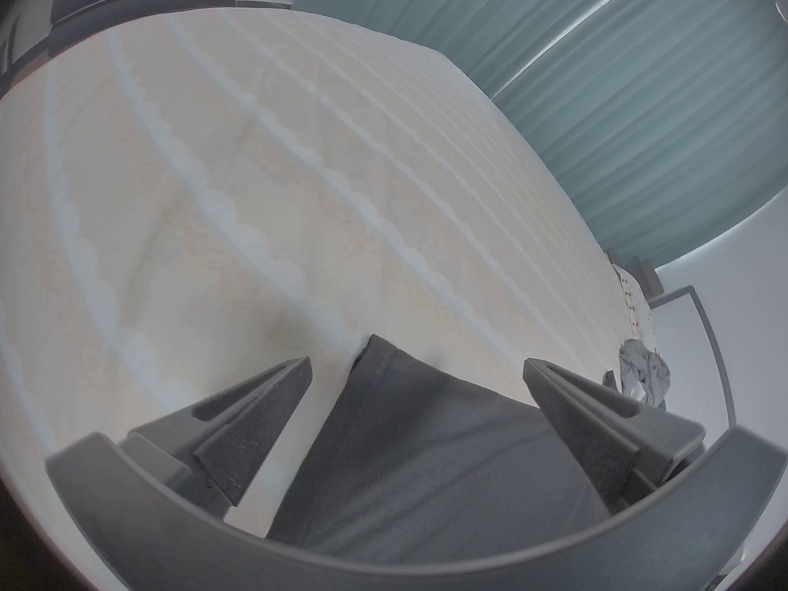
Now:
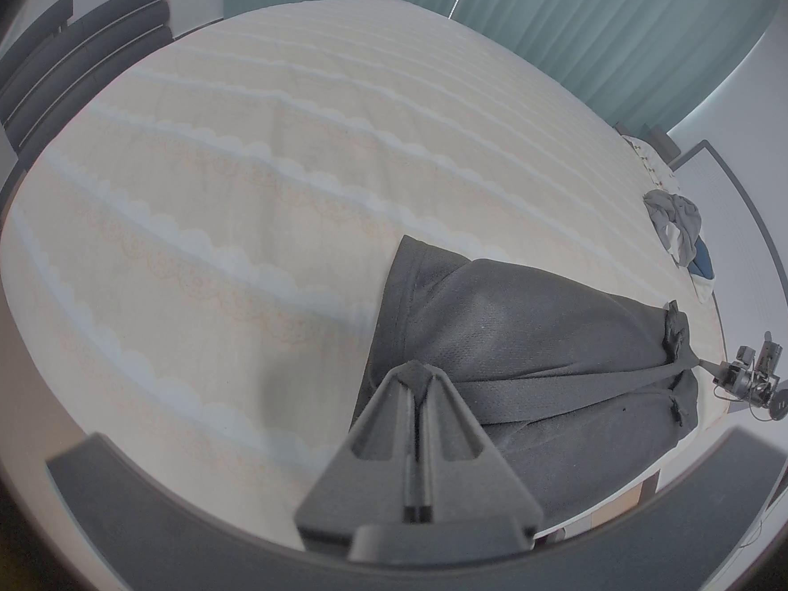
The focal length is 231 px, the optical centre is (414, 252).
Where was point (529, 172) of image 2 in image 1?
[515, 368]
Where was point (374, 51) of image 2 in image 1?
[387, 121]
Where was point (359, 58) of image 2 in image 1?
[361, 126]
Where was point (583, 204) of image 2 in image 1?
hidden
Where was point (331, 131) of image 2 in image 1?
[232, 285]
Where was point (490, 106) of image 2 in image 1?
[501, 245]
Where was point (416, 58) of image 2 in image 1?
[436, 146]
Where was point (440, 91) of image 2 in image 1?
[446, 215]
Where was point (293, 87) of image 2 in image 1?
[228, 156]
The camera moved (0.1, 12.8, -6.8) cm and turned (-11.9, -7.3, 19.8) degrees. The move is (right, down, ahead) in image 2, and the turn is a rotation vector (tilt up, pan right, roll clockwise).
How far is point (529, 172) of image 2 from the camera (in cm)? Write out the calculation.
Match in image 1: (515, 368)
Lens distortion: too large to triangulate
Depth ≈ 26.2 cm
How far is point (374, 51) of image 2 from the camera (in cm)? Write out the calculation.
Match in image 1: (387, 121)
Lens distortion: too large to triangulate
Depth ≈ 28.8 cm
